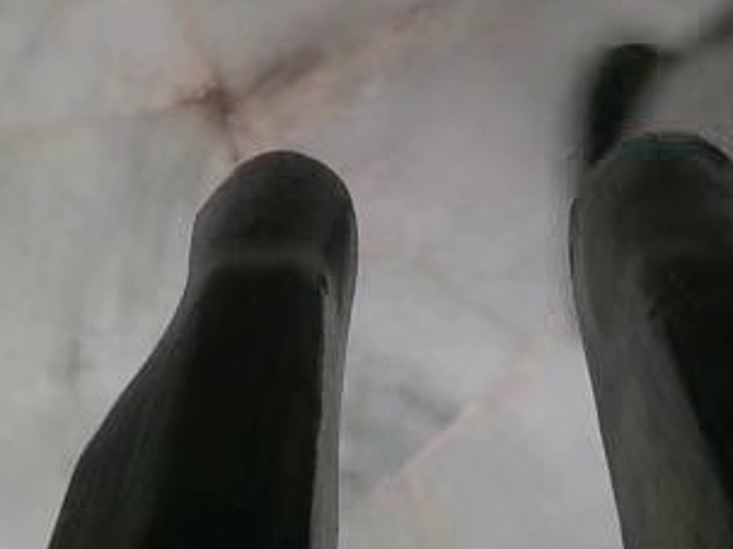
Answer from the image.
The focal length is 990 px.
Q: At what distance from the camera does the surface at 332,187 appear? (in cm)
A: 10.1 centimetres
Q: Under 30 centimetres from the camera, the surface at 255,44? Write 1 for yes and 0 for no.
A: 0
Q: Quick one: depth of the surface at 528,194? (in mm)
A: 571 millimetres
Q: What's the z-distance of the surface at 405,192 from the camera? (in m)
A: 0.583 metres
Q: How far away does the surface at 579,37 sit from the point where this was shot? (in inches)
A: 21.4 inches
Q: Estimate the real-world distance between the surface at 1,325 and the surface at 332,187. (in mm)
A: 600 millimetres
